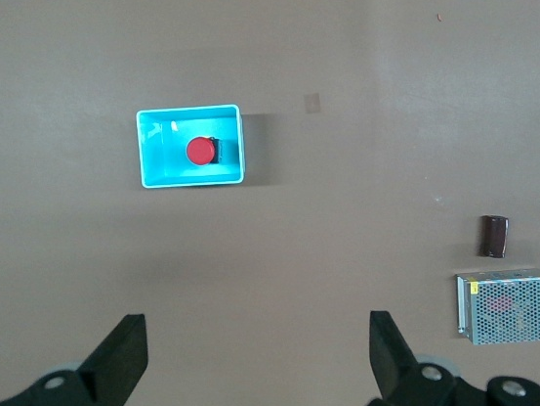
For a 1 inch opening, is the red button narrow enough? Format: JSON

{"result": false}

From where this photo was taken, how far away is the red button? (in inches) Format: JSON

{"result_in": 20.3}

